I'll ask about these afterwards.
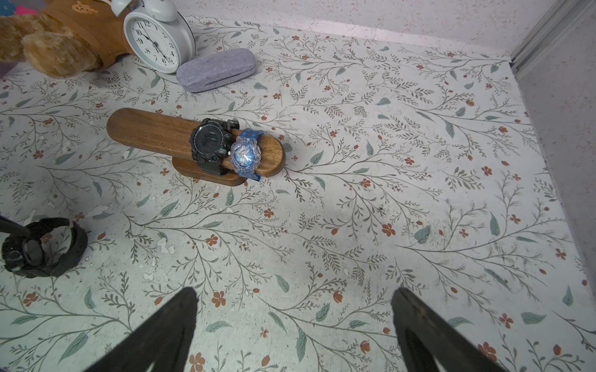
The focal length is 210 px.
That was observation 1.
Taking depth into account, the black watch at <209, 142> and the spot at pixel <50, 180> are 319 mm apart.
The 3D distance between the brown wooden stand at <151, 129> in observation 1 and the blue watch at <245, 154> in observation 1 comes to 148 mm.
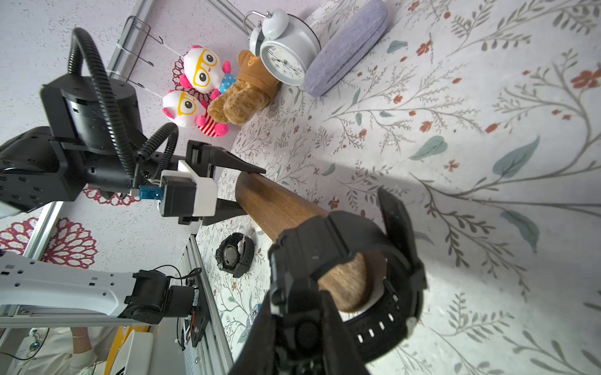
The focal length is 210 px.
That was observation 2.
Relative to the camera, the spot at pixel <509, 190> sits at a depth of 148 mm.
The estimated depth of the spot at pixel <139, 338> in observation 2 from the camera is 692 mm.
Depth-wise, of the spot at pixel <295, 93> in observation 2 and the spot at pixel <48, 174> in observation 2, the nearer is the spot at pixel <48, 174> in observation 2.
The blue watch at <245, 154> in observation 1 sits 252 mm from the camera.
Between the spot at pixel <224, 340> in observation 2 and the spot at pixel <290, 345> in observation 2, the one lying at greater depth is the spot at pixel <224, 340> in observation 2.
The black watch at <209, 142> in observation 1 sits 264 mm from the camera.
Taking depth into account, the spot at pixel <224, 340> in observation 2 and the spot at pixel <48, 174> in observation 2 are 340 mm apart.
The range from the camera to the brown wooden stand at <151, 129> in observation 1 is 288 mm.
